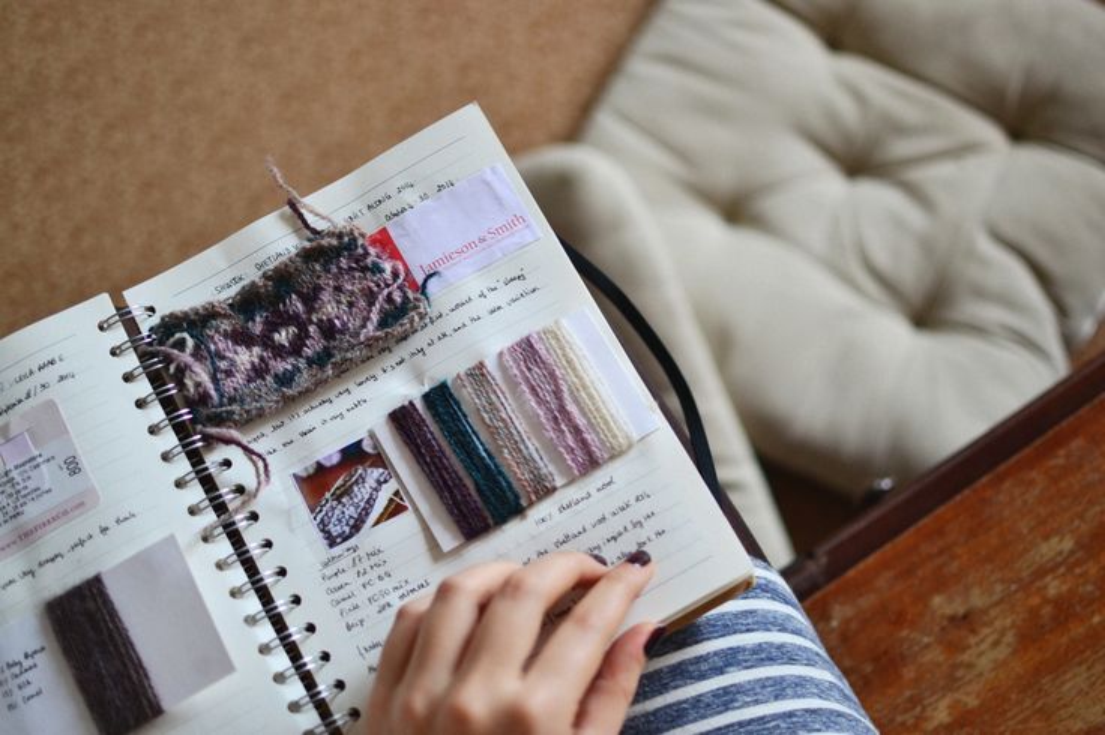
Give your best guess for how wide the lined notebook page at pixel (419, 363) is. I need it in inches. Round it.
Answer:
6 in
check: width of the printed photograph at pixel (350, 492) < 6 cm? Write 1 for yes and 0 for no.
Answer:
1
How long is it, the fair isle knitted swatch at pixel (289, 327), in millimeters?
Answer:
95 mm
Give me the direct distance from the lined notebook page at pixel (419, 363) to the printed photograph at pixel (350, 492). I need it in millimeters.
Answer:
54 mm
